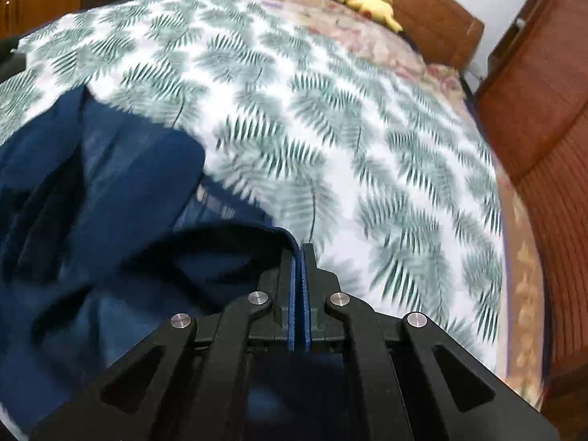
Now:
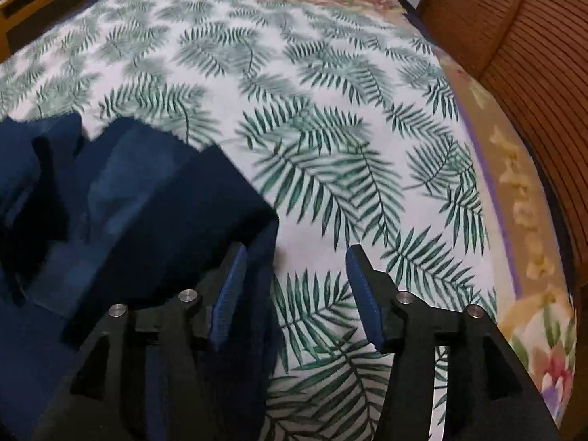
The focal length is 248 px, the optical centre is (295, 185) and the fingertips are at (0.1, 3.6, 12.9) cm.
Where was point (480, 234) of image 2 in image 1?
[494, 328]
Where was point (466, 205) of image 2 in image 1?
[490, 306]
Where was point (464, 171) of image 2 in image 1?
[495, 279]
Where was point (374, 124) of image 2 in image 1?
[445, 229]
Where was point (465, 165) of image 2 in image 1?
[496, 274]
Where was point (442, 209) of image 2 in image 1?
[474, 308]
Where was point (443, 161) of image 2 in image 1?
[483, 269]
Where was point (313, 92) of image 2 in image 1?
[408, 189]
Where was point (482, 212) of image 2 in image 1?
[499, 312]
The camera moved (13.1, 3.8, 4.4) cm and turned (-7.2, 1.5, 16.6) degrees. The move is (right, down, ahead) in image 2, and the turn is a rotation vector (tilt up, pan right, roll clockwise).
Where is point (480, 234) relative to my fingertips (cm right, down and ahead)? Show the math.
Same point in image 1: (494, 328)
Lens distortion: too large to triangulate
Depth by eye ≈ 21.9 cm
Right of the camera ≈ 20.8 cm
Down from the camera ≈ 5.5 cm
Offset = (right, down, depth) − fingertips = (20.8, 5.5, 21.9) − (0.1, 3.6, 12.9) = (20.7, 1.9, 9.0) cm
If I closed now, would that point be between the fingertips? no
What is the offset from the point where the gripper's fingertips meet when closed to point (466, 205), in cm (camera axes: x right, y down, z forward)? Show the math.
Same point in image 1: (490, 306)
Lens distortion: too large to triangulate
Depth by eye ≈ 24.1 cm
Right of the camera ≈ 20.1 cm
Down from the camera ≈ 2.3 cm
Offset = (right, down, depth) − fingertips = (20.1, 2.3, 24.1) − (0.1, 3.6, 12.9) = (20.0, -1.3, 11.2) cm
If I closed now, would that point be between the fingertips? no
